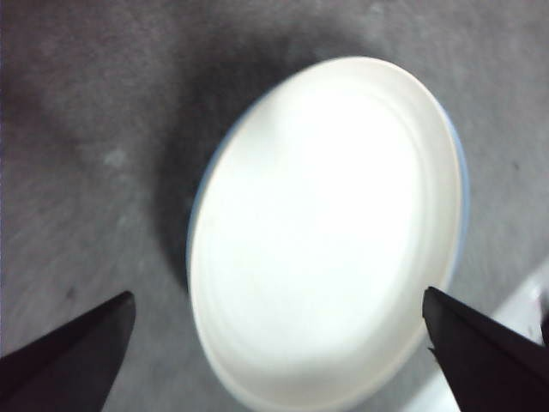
(1) how much further forward from the gripper tips to the white plate near [328, 212]
Measure in mm. Digits only.
Solution: 120
(2) What lateral offset do the fingertips have to make up to be aligned with the white plate near [328, 212] (mm)?
Solution: right 29
